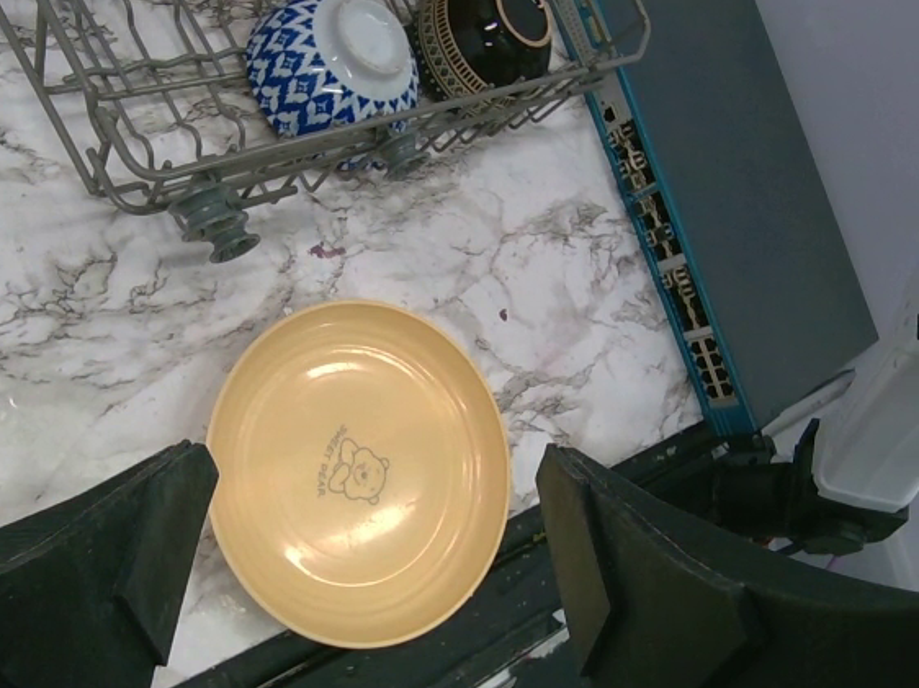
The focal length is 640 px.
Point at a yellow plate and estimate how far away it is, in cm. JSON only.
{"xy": [357, 442], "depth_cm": 39.5}
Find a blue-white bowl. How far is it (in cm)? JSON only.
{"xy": [327, 58], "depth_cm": 37.0}
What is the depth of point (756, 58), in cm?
67.7
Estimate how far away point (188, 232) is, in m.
0.276
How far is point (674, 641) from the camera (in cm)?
8.0
